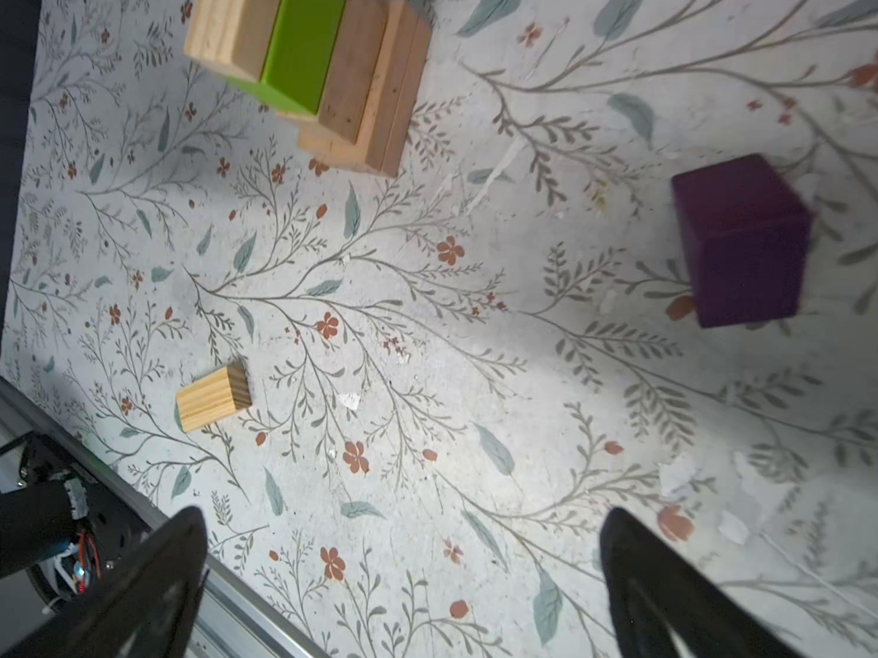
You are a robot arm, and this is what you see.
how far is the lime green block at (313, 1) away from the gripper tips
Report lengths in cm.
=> 17.5
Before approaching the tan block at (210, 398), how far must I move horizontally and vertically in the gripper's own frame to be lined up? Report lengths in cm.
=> 13.0 to the left, 8.9 down
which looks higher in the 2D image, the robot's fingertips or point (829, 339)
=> point (829, 339)
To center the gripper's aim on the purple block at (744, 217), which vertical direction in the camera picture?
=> up
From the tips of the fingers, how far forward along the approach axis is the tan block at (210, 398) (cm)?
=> 15.5
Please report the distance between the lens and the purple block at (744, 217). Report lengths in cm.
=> 12.7
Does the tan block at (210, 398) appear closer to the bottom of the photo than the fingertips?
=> no
